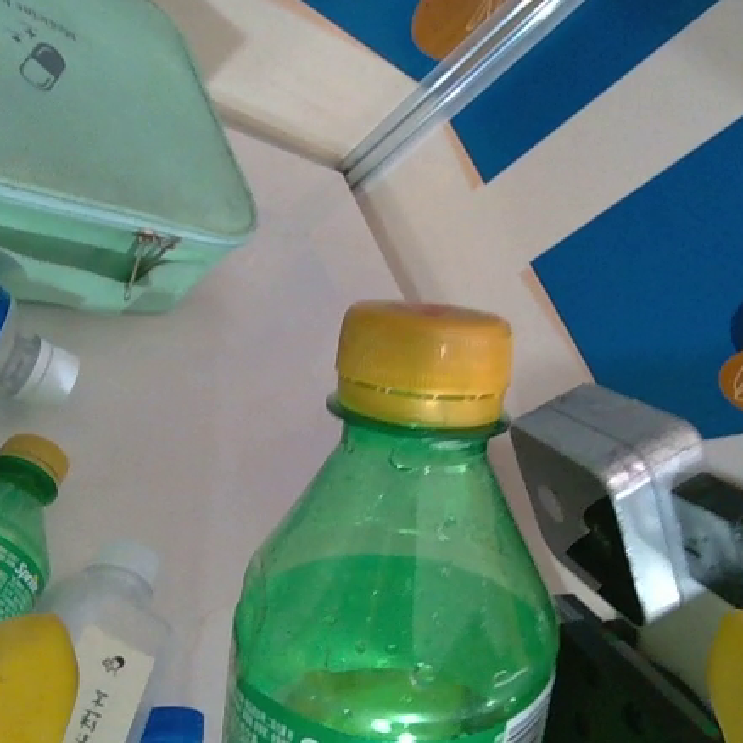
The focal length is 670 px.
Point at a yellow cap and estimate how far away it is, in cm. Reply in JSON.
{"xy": [36, 450], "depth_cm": 29.3}
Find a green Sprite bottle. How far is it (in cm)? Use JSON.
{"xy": [396, 647], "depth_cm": 10.9}
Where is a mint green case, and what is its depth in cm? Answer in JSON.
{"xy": [41, 129], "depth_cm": 33.1}
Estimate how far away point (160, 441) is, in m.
0.404
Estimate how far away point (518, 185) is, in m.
0.760
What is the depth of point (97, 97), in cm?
37.9
